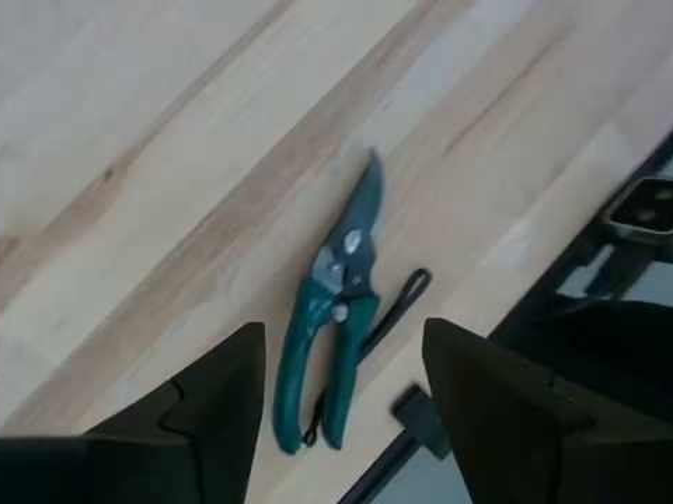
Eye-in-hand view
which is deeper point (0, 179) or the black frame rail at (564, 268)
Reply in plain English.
The black frame rail at (564, 268) is the more distant one.
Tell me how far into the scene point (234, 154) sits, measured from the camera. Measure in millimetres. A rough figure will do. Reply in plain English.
Around 216 millimetres.
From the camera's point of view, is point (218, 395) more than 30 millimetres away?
yep
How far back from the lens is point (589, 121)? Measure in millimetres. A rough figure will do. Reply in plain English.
Looks like 305 millimetres.
